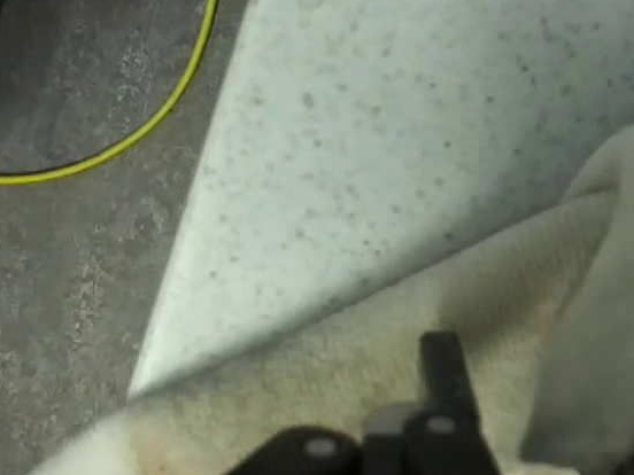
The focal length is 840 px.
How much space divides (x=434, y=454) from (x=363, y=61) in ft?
0.288

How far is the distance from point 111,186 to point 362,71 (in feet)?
3.212

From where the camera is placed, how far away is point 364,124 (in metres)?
0.179

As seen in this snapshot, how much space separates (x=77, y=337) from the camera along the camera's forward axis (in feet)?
3.914

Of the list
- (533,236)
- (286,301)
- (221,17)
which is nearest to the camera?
(533,236)

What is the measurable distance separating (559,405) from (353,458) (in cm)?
4.7

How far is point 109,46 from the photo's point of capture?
3.460 ft

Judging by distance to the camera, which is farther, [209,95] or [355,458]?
[209,95]

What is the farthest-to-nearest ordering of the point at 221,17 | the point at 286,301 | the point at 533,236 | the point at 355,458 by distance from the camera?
the point at 221,17 → the point at 286,301 → the point at 533,236 → the point at 355,458

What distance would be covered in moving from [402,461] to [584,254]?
6.4cm

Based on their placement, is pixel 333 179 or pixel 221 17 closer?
pixel 333 179

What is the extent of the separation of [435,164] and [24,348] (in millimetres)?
1125

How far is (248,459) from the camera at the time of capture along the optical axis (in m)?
0.118

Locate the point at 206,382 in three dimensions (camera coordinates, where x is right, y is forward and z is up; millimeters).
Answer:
(-25, 191, -33)

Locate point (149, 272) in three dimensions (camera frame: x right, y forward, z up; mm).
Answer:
(-225, 1153, -48)

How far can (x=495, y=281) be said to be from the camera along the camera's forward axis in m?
0.167

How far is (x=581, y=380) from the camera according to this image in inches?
5.88

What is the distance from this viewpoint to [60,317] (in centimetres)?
118.3

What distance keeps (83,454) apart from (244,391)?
43mm

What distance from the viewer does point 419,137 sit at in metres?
0.179

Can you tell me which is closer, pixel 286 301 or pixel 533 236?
pixel 533 236

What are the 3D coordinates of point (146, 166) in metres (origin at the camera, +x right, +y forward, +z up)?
(-0.219, 1.103, 0.090)

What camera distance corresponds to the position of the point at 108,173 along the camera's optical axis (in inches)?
43.69
